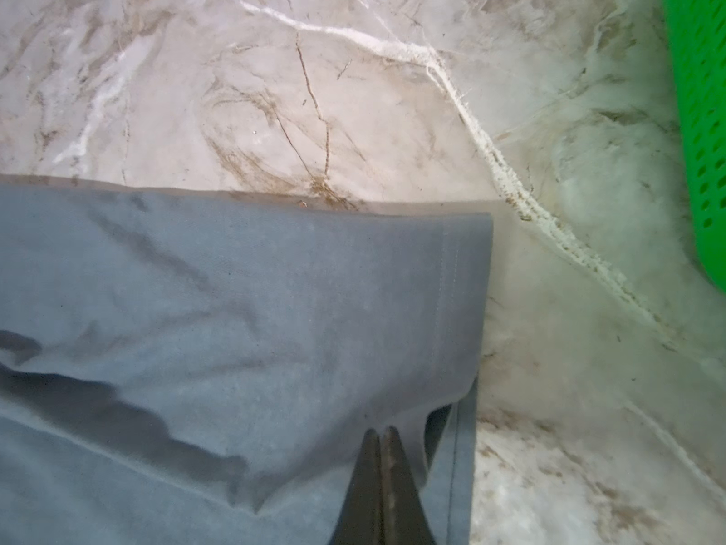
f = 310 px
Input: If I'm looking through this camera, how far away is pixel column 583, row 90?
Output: around 157 mm
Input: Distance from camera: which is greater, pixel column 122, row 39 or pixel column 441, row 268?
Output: pixel column 122, row 39
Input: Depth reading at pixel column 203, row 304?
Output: around 171 mm
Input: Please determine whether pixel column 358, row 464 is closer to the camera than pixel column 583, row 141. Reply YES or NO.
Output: YES
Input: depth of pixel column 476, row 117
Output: around 167 mm
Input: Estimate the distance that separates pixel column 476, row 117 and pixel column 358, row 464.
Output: around 168 mm
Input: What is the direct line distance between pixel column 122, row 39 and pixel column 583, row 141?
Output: around 318 mm
